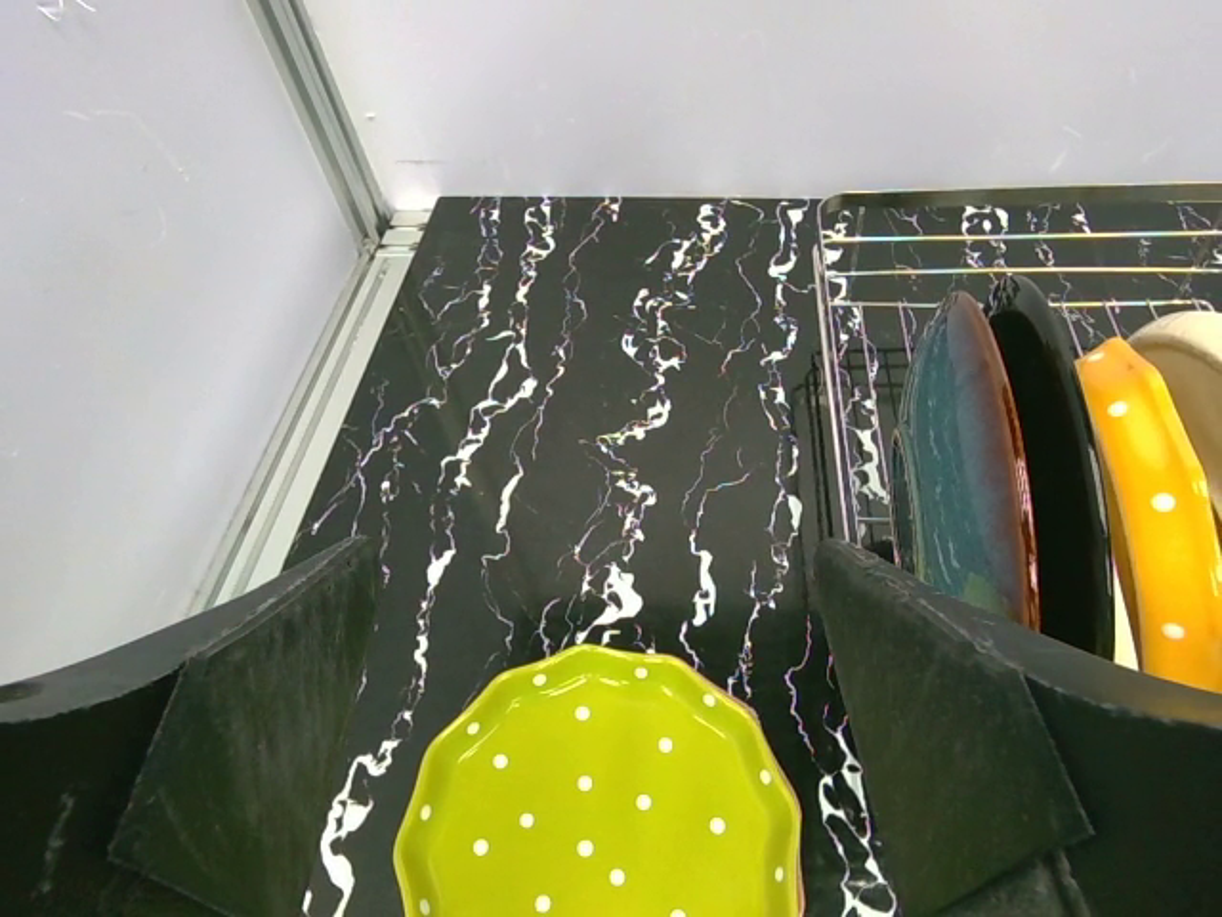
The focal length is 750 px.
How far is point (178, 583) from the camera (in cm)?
54.1
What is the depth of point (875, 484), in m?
0.507
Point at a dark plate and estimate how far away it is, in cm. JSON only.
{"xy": [1028, 333], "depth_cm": 28.6}
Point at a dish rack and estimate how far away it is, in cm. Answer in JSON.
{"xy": [1117, 256], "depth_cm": 60.8}
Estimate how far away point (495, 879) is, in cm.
36.1
